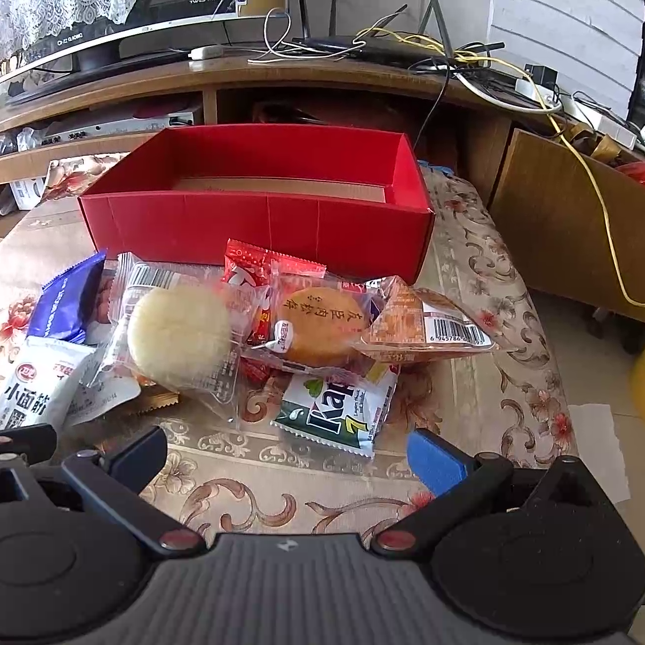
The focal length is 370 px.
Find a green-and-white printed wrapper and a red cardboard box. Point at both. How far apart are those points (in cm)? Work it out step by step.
Green-and-white printed wrapper: pixel (337, 415), depth ≈ 19.3 cm
Red cardboard box: pixel (315, 200), depth ≈ 23.5 cm
Offset across the image ≈ 13.5 cm
Depth offset = 23.5 - 19.3 = 4.2 cm
Straight-line distance = sqrt(offset across the image^2 + depth offset^2) = sqrt(13.5^2 + 4.2^2) = 14.1 cm
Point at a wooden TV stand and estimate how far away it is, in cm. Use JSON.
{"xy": [538, 195], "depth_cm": 37.7}
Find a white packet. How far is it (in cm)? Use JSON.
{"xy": [39, 390], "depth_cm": 18.1}
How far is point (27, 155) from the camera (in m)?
0.458
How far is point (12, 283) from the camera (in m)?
0.290
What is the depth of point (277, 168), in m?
0.392
